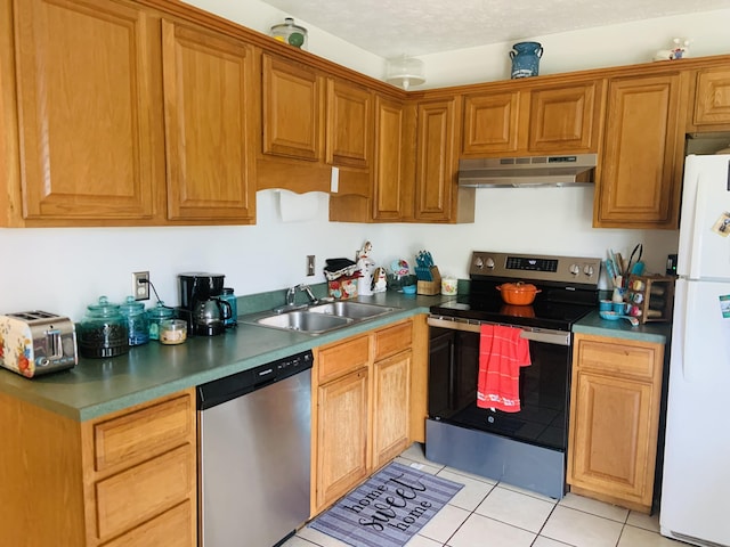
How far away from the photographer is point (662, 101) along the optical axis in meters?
2.69

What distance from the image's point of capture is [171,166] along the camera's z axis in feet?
6.73

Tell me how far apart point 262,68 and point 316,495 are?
6.33 ft

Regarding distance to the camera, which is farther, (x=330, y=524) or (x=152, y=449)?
(x=330, y=524)

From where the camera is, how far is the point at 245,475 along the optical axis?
6.79 ft

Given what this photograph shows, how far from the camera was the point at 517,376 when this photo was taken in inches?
110

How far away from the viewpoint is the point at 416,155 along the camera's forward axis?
345 cm

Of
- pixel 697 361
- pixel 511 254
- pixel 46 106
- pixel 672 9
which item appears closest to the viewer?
pixel 46 106

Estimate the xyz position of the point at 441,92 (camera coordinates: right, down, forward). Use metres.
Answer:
(0.47, -1.10, 3.31)

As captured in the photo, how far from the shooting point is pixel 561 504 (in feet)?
9.04

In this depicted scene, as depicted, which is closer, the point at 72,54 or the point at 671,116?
the point at 72,54

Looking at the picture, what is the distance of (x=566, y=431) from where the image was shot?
2771 millimetres

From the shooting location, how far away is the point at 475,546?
2.39 metres

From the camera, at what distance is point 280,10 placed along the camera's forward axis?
285cm

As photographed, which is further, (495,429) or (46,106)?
(495,429)

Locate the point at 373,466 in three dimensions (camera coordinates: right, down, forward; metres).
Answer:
(0.05, 1.03, 2.90)

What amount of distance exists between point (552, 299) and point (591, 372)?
70cm

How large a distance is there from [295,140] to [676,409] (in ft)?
6.91

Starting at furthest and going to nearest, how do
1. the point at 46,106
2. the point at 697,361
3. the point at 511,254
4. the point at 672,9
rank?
the point at 511,254 > the point at 672,9 > the point at 697,361 > the point at 46,106

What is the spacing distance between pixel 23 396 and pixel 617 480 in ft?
8.49

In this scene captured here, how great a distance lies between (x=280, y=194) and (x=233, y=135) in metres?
0.67

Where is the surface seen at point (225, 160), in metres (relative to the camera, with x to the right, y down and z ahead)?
(-0.58, -0.47, 2.26)

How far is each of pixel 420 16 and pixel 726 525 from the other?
2827 millimetres
